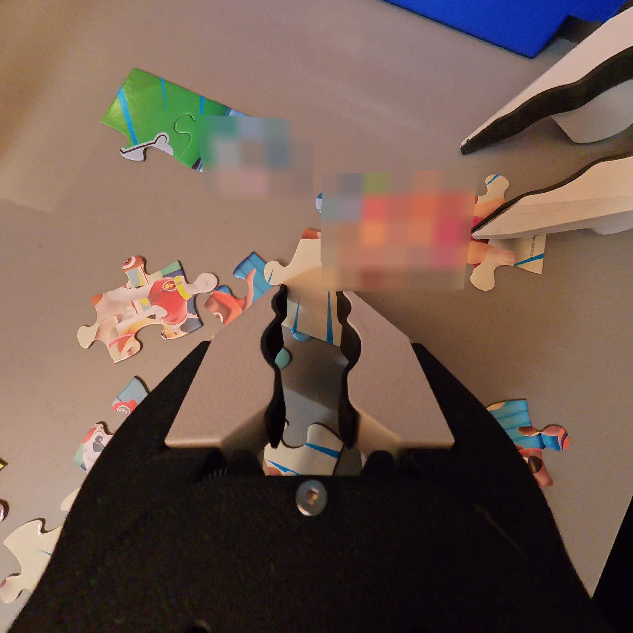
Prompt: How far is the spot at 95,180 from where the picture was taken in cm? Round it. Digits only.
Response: 17

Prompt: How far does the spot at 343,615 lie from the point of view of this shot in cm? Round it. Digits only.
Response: 4

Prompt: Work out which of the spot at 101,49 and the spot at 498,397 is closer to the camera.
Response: spot at 498,397

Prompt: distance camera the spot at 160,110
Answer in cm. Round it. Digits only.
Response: 17

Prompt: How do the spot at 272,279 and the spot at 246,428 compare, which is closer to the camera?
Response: spot at 246,428

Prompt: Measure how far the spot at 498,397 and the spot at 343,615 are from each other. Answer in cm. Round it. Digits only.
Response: 14

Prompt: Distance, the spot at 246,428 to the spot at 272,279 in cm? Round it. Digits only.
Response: 10

